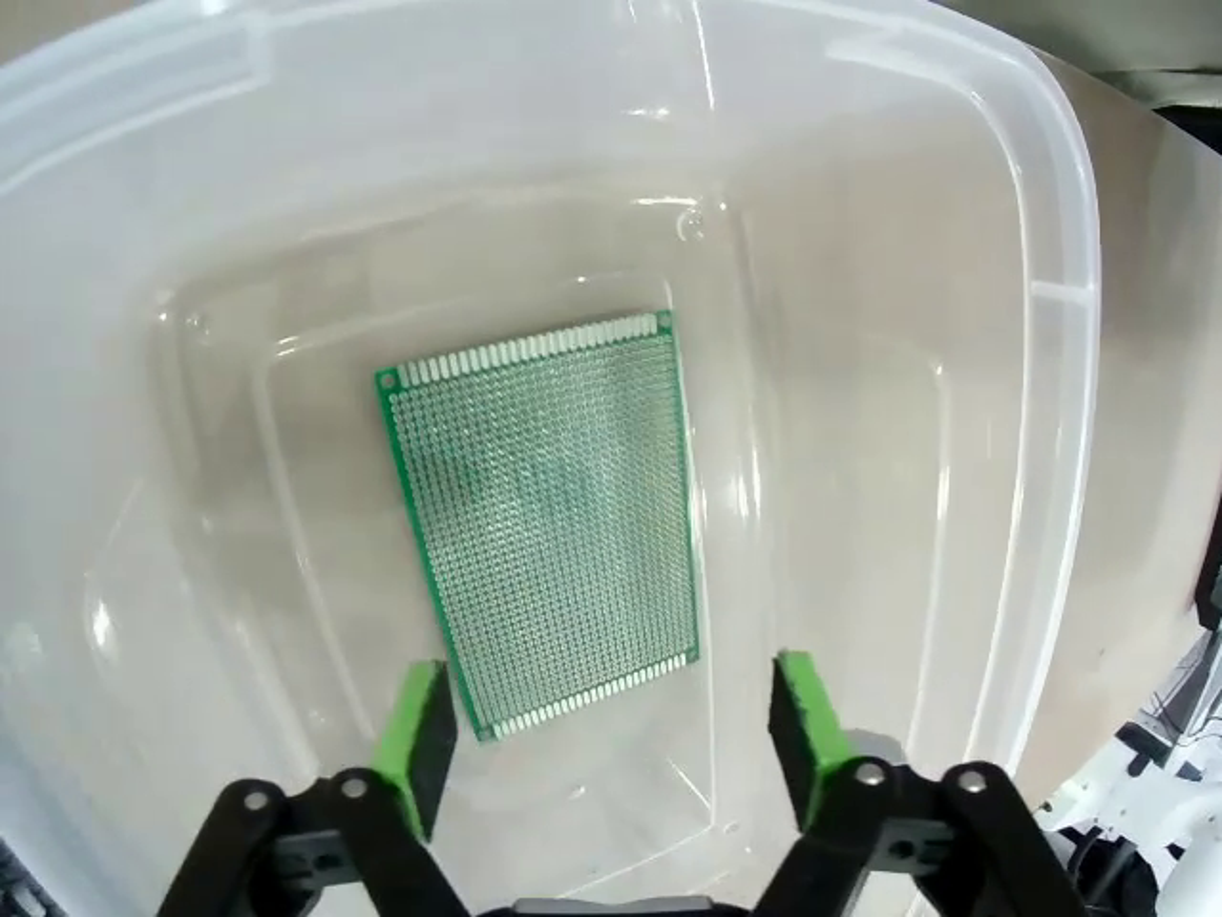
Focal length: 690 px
For my lab report, what is the width of the thin green square board at pixel (541, 444)? Report lengths in millimetres.
81 mm.
